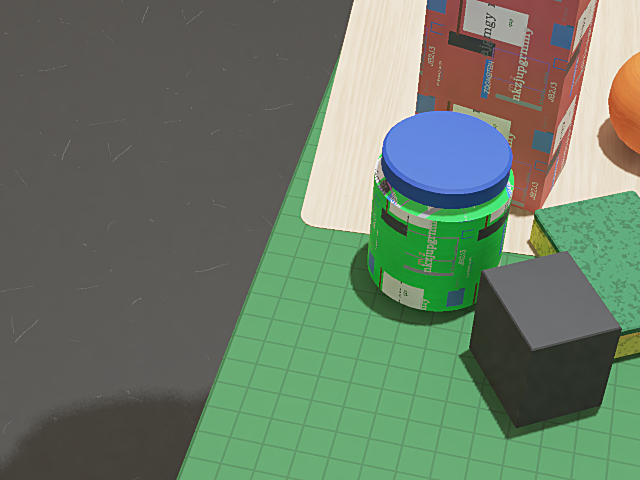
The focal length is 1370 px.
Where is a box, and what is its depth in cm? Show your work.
Position in the image: (543, 338)
Edge pixels: (524, 261), (565, 414)
Apparent size = √((565 − 524)² + (414 − 261)²) = 158 px
True size ≈ 9.1 cm
Distance from the camera = focal length × true size / apparent size = 1370 × 9.1 / 158 = 78.9 cm
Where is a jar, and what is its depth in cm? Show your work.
Position in the image: (439, 209)
Edge pixels: (425, 309), (453, 112)
Apparent size = √((453 − 425)² + (309 − 112)²) = 199 px
True size ≈ 12.0 cm
Distance from the camera = focal length × true size / apparent size = 1370 × 12.0 / 199 = 82.6 cm
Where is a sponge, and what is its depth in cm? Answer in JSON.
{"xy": [600, 252], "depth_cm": 84.7}
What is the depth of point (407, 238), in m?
0.800
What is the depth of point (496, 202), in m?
0.793
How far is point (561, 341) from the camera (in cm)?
73.7
